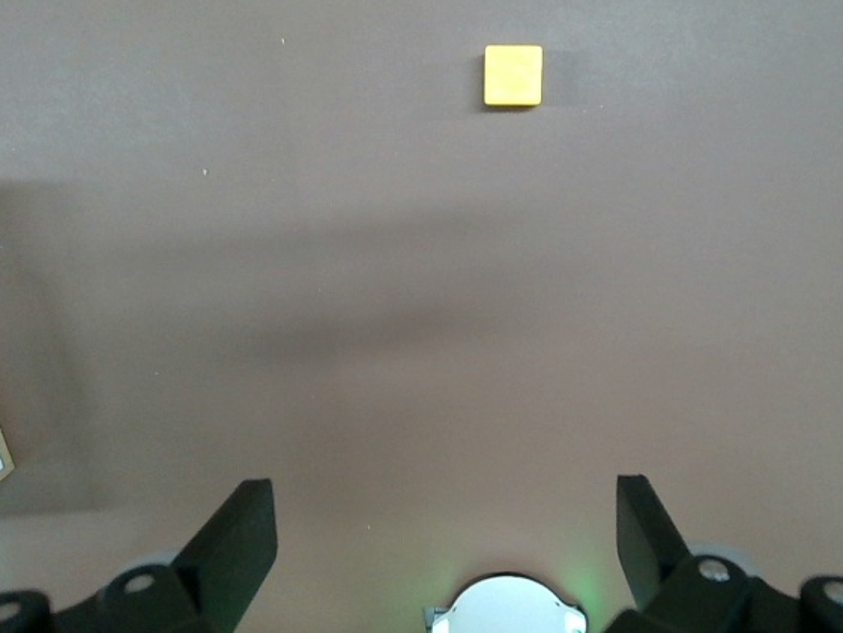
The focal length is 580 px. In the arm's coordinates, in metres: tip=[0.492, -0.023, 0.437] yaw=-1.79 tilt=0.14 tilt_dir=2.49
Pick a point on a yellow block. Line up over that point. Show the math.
Yellow block: pixel (513, 65)
Going straight down, the gripper lands at: (495, 227)
Gap right in the image ~ 0.017 m
Gap up in the image ~ 0.151 m
Image right, in the arm's axes = (cos(yaw), sin(yaw)) = (cos(-1.79), sin(-1.79)) = (-0.217, -0.976)
Image up, in the arm's axes = (-sin(yaw), cos(yaw)) = (0.976, -0.217)
Move = gap right * image right + gap up * image up = 0.017 * (-0.217, -0.976) + 0.151 * (0.976, -0.217) = (0.144, -0.049) m
Goal = tip + move = (0.492, -0.023) + (0.144, -0.049) = (0.636, -0.072) m
Length of the move = sqrt(0.144**2 + (-0.049)**2) = 0.152 m
Lined up already (within 0.02 m)? 0.152 >= 0.02, so no
